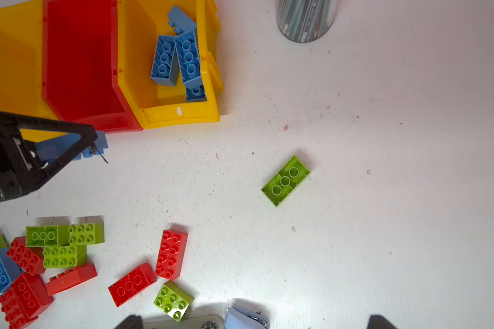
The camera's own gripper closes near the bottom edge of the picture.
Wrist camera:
Query: Tell me which way, left or right, the TCP should go for the green lego near x=173, y=300.
Result: left
Query: After a 80 centimeters push forward along its pointing axis, is the end effector still shy of the blue lego near x=166, y=68?
Result: nope
Query: In 3D, how far are the fingertips from the green brick near x=292, y=173? (Unit: centimeters)
Result: about 25.4 centimeters
Query: how far to strafe and how far to raise or lower to aim at the blue lego near x=166, y=68
(Unit: centimeters)
Result: left: 12.4 centimeters; up: 7.9 centimeters
Query: How far away along the pointing direction is the green lego near x=173, y=300 from the gripper fingertips? (Unit: centimeters)
Result: about 18.3 centimeters
